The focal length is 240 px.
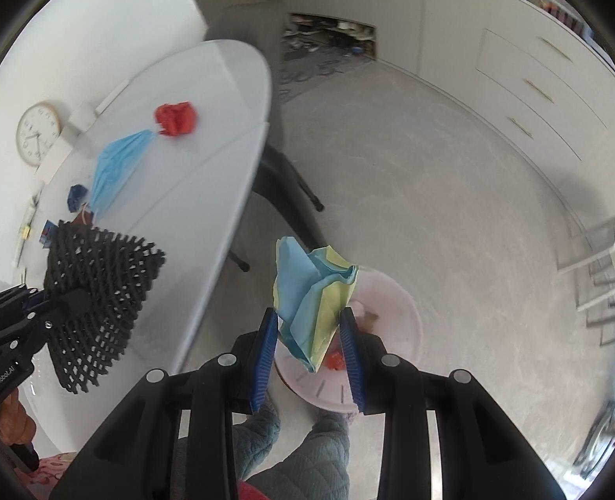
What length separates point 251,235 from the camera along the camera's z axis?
105.9 cm

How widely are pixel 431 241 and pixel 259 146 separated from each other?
0.877 metres

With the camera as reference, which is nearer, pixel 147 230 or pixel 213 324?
pixel 147 230

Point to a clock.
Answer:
(38,134)

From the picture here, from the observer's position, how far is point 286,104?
4.443 feet

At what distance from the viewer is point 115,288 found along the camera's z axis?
12.8 centimetres

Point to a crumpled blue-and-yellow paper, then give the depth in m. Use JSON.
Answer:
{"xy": [312, 295], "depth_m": 0.112}

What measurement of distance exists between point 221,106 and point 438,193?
1003 mm

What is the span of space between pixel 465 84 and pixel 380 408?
1.708 meters

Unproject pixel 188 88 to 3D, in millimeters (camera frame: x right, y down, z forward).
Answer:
(-230, -315, 350)

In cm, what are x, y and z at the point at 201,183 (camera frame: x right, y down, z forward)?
(-11.7, -7.4, 24.2)

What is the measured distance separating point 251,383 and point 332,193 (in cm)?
104.6

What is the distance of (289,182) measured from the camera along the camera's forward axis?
42.1 centimetres

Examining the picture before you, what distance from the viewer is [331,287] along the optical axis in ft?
0.367

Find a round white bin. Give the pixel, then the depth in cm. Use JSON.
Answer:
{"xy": [403, 322], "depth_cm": 40.8}

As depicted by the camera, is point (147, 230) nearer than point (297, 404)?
Yes

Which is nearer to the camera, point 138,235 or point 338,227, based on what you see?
point 138,235

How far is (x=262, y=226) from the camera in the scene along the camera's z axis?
1.062 meters

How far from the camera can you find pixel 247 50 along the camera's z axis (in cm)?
36.6

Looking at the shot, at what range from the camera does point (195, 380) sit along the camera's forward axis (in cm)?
6.3
